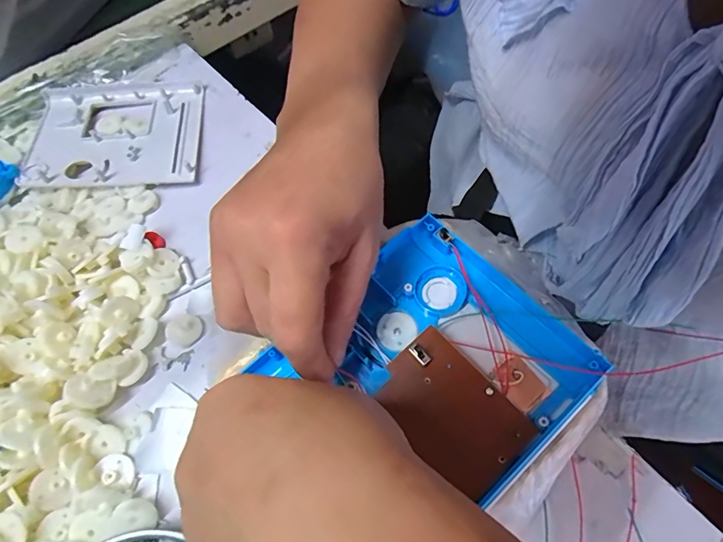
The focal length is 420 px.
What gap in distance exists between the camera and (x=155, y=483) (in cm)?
25.0

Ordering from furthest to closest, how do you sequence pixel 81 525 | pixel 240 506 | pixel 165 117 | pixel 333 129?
pixel 165 117 > pixel 81 525 > pixel 333 129 > pixel 240 506

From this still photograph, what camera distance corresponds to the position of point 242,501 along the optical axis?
117 millimetres

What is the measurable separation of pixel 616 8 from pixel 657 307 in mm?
126

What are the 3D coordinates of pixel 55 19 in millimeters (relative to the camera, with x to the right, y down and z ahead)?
(-326, -269, 462)

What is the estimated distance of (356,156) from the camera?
0.198 metres

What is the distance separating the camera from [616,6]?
162 millimetres

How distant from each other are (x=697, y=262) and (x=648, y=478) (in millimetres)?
131

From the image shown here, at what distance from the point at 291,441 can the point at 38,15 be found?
55.5 cm

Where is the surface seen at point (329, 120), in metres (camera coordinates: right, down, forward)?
(-0.015, -0.074, 0.209)

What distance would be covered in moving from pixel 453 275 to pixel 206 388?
0.174 meters

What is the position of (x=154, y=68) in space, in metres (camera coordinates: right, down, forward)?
(-0.205, -0.202, 0.427)

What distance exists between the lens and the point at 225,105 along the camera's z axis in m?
0.397

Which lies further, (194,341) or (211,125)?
(211,125)

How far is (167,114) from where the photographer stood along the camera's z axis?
15.23 inches

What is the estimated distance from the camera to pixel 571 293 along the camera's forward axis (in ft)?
0.796

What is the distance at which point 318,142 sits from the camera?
7.78 inches

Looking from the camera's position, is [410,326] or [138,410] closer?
[410,326]

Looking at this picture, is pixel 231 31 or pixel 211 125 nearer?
pixel 211 125

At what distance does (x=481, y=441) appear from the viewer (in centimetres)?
20.6

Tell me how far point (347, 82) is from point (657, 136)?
0.149m

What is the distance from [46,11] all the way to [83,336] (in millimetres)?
387

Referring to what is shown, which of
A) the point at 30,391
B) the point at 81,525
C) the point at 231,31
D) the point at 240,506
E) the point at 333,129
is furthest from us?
the point at 231,31
